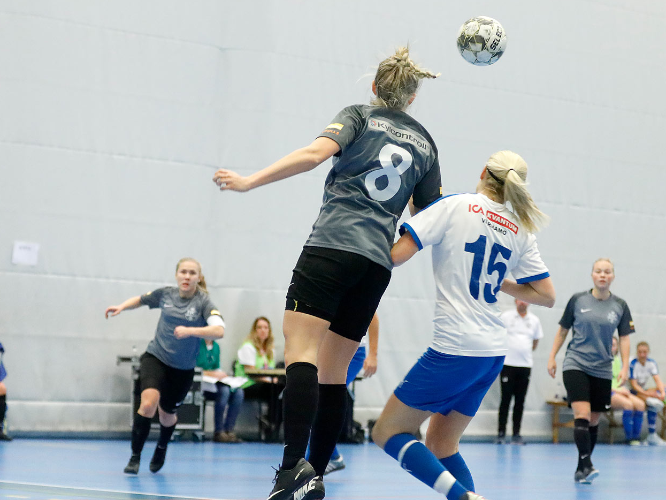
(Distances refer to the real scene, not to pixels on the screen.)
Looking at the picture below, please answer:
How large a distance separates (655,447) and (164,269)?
7701 millimetres

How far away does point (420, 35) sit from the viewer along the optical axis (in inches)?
642

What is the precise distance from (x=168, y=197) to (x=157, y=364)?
6022 mm

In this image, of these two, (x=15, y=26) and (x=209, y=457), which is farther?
(x=15, y=26)

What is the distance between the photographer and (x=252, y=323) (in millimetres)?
14970

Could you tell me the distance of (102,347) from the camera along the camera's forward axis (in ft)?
47.4

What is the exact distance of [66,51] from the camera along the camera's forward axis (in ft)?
46.7

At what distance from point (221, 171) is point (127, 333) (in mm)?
10610

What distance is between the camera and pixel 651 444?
57.9 ft

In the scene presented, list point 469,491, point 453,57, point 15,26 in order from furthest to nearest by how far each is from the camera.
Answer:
point 453,57, point 15,26, point 469,491

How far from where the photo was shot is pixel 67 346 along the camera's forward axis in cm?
1423

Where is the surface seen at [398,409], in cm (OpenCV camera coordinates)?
(26, 64, 459)

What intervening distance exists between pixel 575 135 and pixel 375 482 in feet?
33.7

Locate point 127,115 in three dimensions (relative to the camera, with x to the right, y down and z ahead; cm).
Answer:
(-260, -170, 1453)

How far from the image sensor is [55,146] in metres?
14.1

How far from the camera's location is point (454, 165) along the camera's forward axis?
1653 centimetres

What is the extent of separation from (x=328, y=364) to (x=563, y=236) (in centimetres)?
1332

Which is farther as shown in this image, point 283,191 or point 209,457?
point 283,191

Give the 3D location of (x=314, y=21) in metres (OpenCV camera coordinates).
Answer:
(-0.25, -3.08, 15.50)

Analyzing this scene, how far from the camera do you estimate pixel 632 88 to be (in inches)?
722

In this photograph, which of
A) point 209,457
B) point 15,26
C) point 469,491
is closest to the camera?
point 469,491

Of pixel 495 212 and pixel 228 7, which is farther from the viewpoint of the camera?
pixel 228 7

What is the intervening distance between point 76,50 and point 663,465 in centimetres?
849
